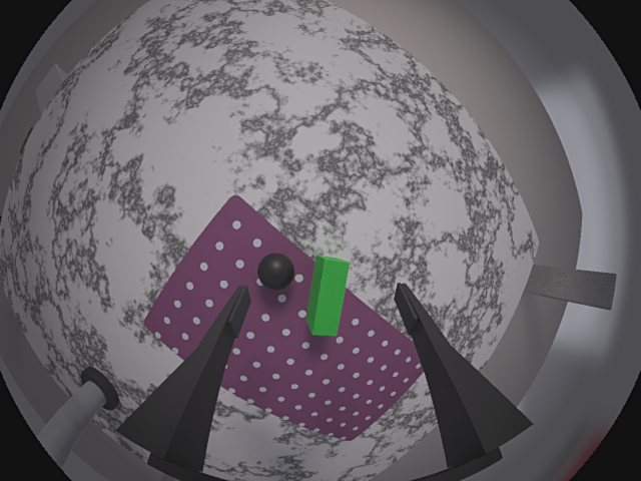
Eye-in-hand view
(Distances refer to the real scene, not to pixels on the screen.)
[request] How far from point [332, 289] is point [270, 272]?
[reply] 6cm
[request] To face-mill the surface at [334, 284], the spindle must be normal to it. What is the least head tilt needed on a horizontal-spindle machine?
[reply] 90°
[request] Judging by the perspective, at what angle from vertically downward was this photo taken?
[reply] 12°
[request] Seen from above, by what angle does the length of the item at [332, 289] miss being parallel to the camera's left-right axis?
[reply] 81°
